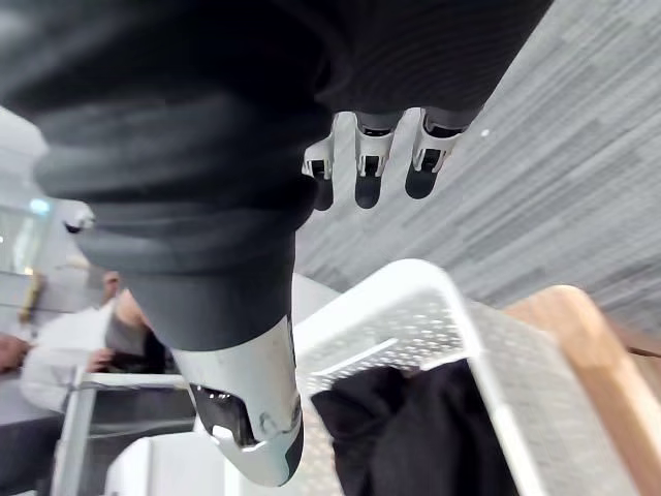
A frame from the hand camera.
[request] I'd like to know the distance between the spot at (294, 219) and the spot at (556, 396). Answer in inches.
[reply] 6.1 inches
[request] Is the spot at (569, 452) set back farther from the camera than the spot at (186, 218)?
[reply] yes
[request] what's the real distance the spot at (153, 212) to the spot at (186, 218)
Answer in inches.
[reply] 0.2 inches
